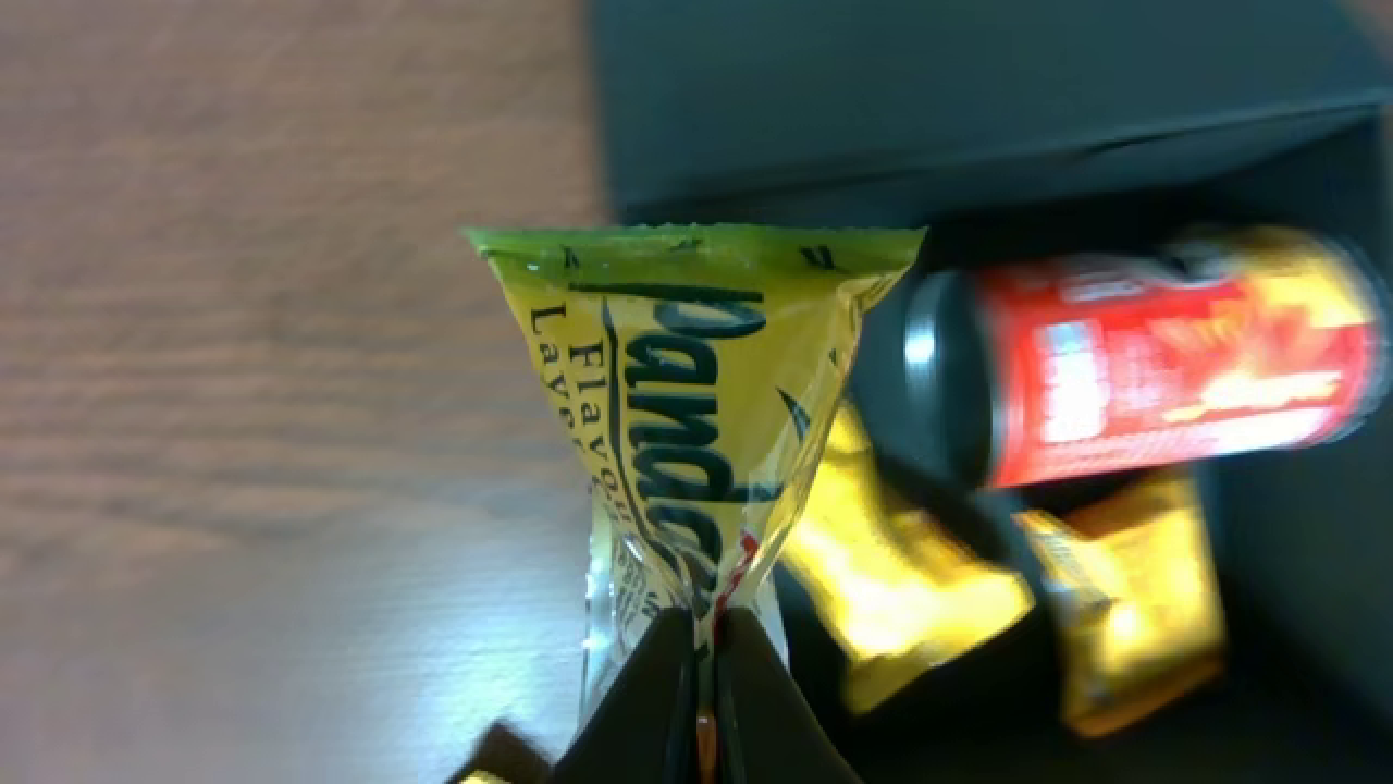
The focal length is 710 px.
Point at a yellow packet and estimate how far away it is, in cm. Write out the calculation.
Pixel: (1124, 554)
Endpoints: (1105, 501), (1155, 709)
Apparent size = sqrt((1155 - 1105)^2 + (709 - 501)^2) = 214 px
True size: about 6.5 cm
Distance from the camera = focal length * true size / apparent size = 710 * 6.5 / 214 = 21.6 cm
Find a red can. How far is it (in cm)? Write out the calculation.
Pixel: (1100, 362)
Endpoints: (1133, 258), (1161, 463)
Apparent size = sqrt((1161 - 1133)^2 + (463 - 258)^2) = 207 px
True size: about 5.3 cm
Distance from the camera = focal length * true size / apparent size = 710 * 5.3 / 207 = 18.2 cm
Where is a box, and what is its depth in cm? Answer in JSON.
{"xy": [1067, 123], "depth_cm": 16.9}
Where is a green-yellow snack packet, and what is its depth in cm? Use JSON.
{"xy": [688, 323], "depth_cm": 7.9}
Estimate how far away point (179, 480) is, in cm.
24.3
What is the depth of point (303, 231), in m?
0.242
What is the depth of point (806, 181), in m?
0.167
